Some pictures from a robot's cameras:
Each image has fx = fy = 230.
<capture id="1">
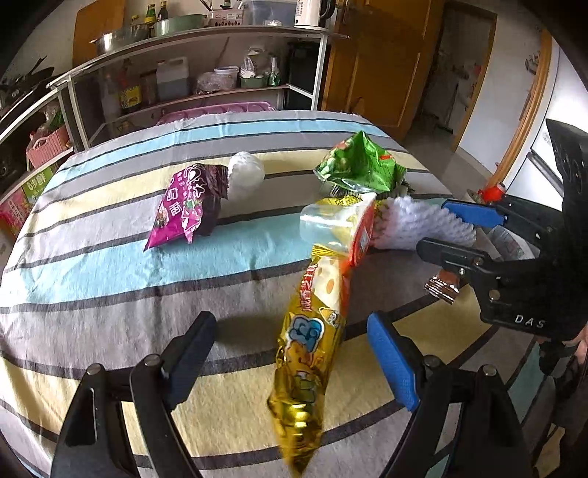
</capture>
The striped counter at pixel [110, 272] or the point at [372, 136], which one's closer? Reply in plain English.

The striped counter at pixel [110, 272] is the nearer one.

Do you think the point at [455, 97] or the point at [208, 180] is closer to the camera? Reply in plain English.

Should be the point at [208, 180].

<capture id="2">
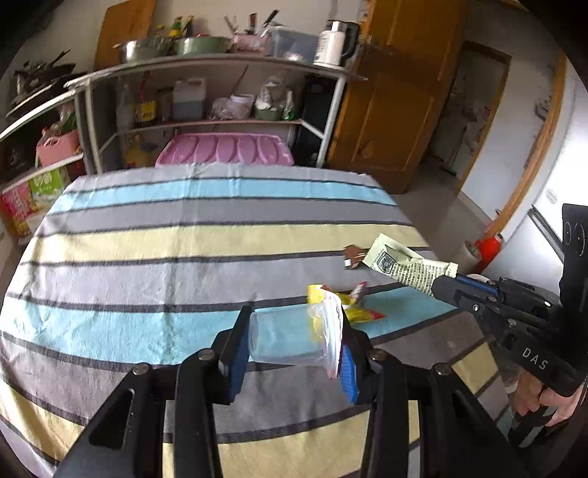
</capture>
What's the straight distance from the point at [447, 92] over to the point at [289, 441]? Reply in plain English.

Roughly 1.820 metres in a straight line.

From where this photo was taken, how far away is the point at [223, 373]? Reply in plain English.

Around 0.071 metres.

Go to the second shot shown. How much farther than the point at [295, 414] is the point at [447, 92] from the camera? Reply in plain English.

Looks like 0.833 metres.

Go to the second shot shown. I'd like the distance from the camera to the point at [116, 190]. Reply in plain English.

Roughly 0.252 metres from the viewpoint.

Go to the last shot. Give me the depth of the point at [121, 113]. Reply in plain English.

Approximately 0.663 metres.

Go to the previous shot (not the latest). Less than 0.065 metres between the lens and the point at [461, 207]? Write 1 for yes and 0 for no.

0

